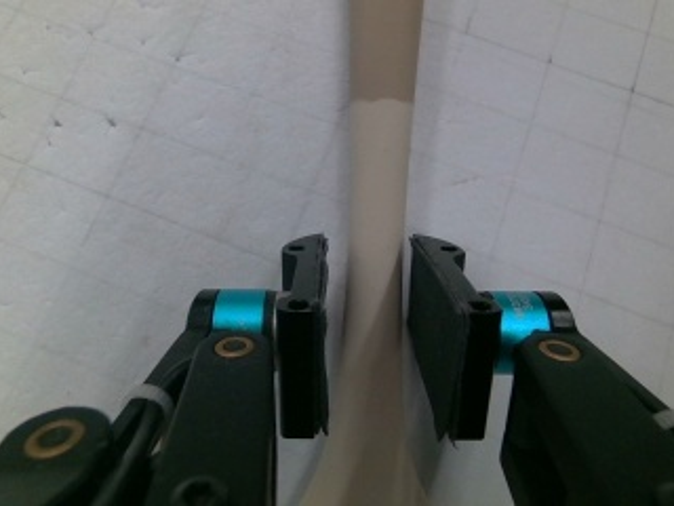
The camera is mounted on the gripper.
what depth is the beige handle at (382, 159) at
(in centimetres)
10.7 cm

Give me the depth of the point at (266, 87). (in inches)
4.8 in

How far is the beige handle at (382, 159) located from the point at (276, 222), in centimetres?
3.1 cm

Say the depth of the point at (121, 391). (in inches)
4.2 in

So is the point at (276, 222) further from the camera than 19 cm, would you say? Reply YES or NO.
NO

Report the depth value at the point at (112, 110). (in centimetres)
11.9 cm

